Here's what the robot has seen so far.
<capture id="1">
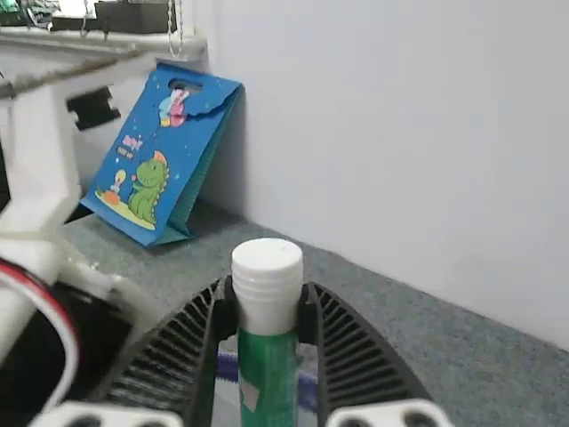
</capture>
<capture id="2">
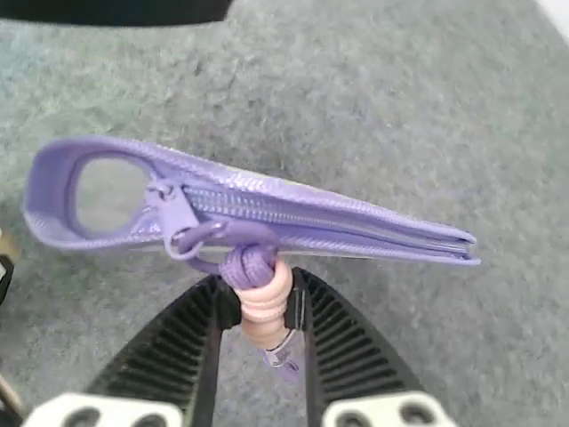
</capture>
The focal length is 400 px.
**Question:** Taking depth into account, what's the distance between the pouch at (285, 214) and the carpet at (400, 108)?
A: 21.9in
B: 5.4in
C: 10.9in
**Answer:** C

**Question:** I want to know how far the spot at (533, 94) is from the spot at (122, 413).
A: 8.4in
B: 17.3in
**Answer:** B

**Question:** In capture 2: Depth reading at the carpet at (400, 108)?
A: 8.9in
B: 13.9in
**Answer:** B

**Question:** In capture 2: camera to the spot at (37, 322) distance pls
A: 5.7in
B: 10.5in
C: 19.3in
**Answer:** B

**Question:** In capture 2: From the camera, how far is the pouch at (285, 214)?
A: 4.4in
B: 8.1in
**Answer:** A

